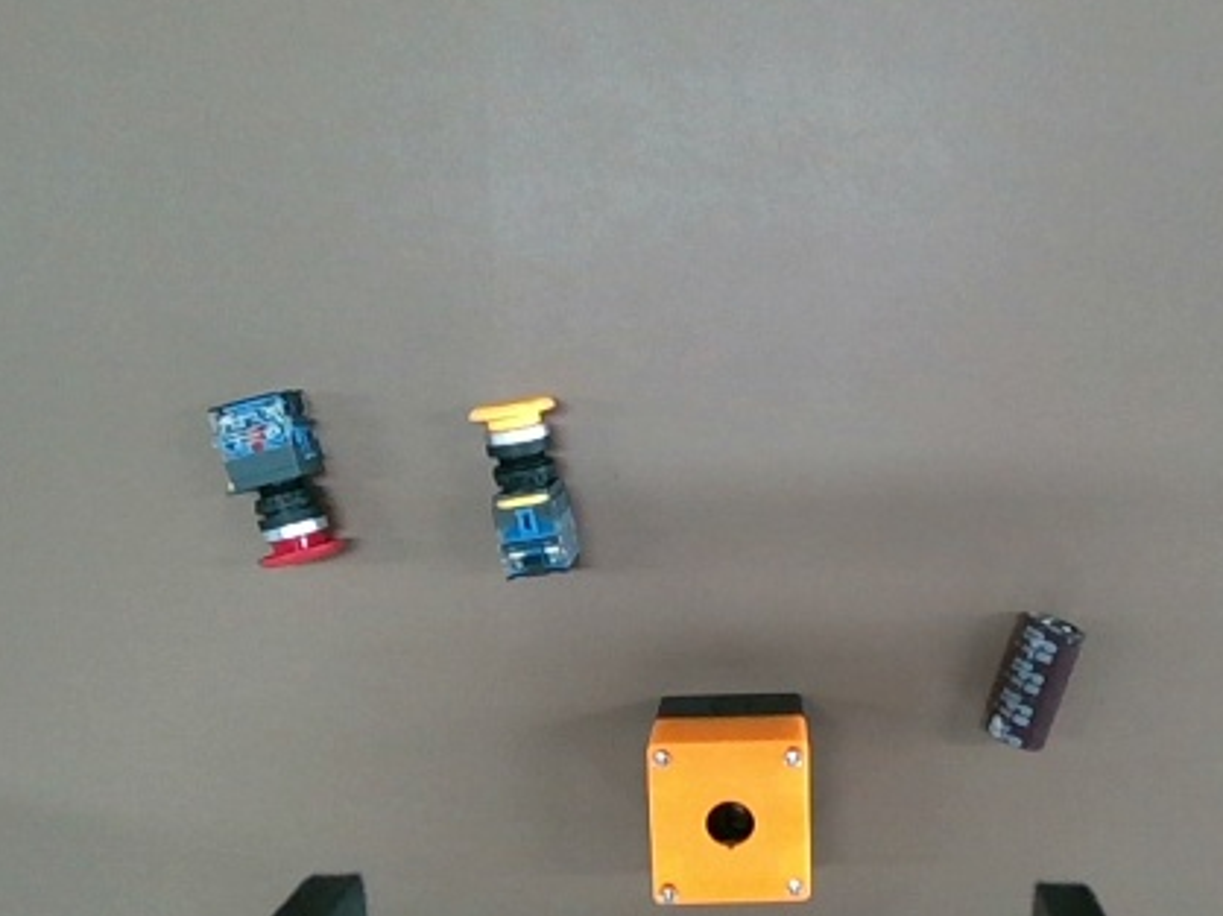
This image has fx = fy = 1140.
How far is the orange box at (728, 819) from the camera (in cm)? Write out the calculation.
Real span ~ 9.5 cm
Edge pixels: (728, 697), (728, 902)
Span in pixels = 902 - 697 = 205 px
Depth = focal length * real span / span in pixels = 1140 * 9.5 / 205 = 52.8 cm
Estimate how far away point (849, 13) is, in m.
0.504
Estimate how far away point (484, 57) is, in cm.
50.3
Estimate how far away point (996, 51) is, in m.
0.508
